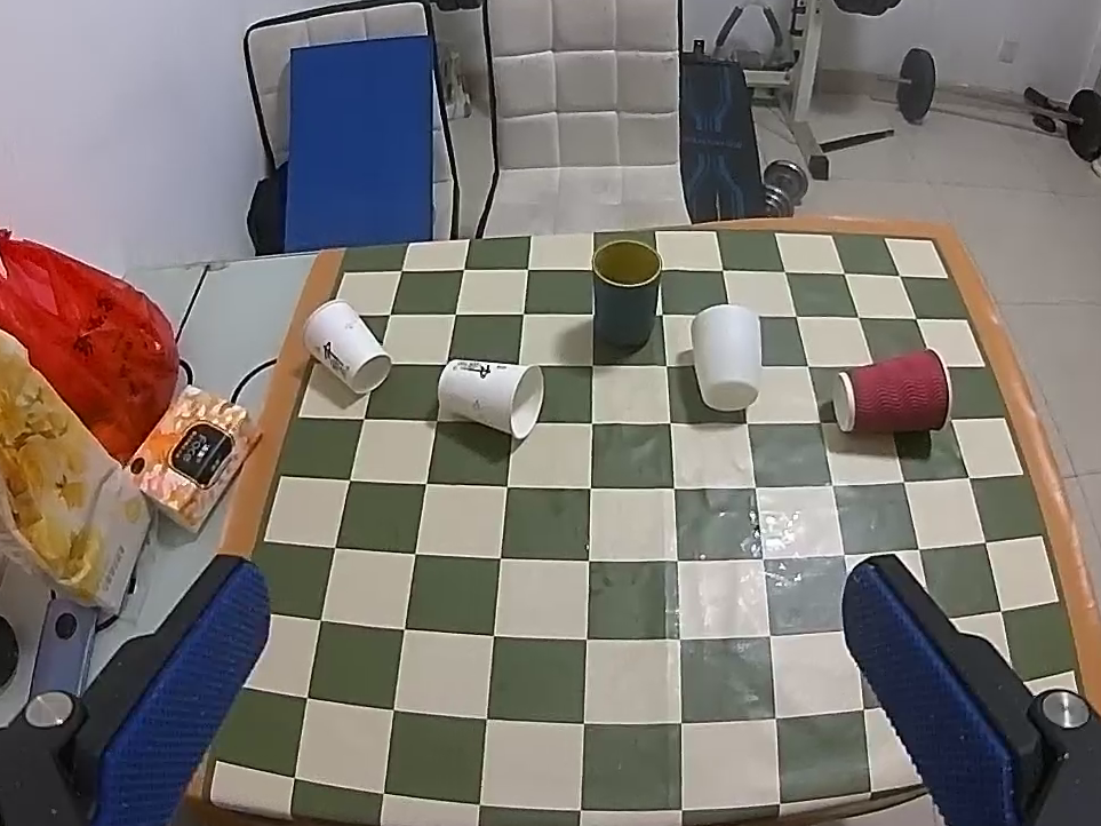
<question>Once the picture is given a quarter turn to the left, is the dark green cup at pixel (625, 291) positioned lower or higher than the red ribbed cup at pixel (894, 391)?</question>
<answer>lower</answer>
<question>To set a cup at the far right of the pair in the image, next to which object should it go, the dark green cup at pixel (625, 291) or the red ribbed cup at pixel (894, 391)?</question>
<answer>the red ribbed cup</answer>
<question>Moving the white cup at pixel (726, 357) away from the photo's centre by pushing: which side is the pusher on, right or left?</question>
<answer>left</answer>
<question>Moving the white cup at pixel (726, 357) which way, left or right, would make it more off-centre in the picture?</question>
<answer>right</answer>
